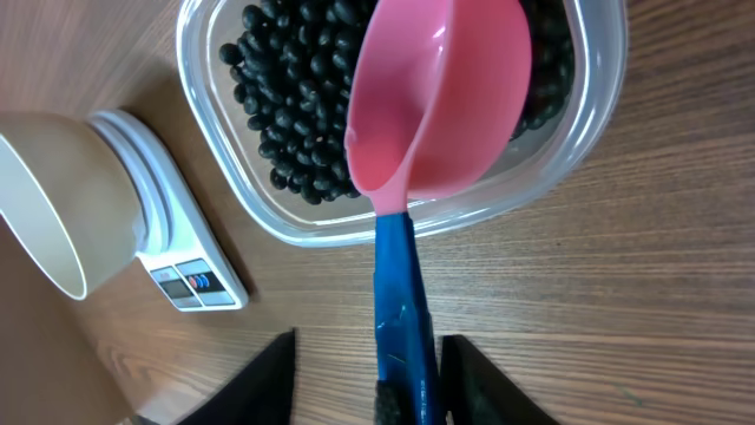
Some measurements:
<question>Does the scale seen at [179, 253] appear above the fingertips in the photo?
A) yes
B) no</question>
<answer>A) yes</answer>
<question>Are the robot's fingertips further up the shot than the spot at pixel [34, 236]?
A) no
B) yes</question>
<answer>A) no</answer>
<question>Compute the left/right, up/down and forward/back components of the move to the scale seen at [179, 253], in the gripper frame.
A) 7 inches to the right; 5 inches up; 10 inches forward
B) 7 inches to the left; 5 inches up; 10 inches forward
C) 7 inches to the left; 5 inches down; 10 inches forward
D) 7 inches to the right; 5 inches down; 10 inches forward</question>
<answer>C) 7 inches to the left; 5 inches down; 10 inches forward</answer>
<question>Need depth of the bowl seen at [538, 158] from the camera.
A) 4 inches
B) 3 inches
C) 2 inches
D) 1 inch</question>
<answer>A) 4 inches</answer>
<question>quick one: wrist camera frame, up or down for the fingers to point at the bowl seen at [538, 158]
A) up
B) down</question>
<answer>A) up</answer>
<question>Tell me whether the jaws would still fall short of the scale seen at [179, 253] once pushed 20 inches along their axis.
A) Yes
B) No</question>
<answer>B) No</answer>
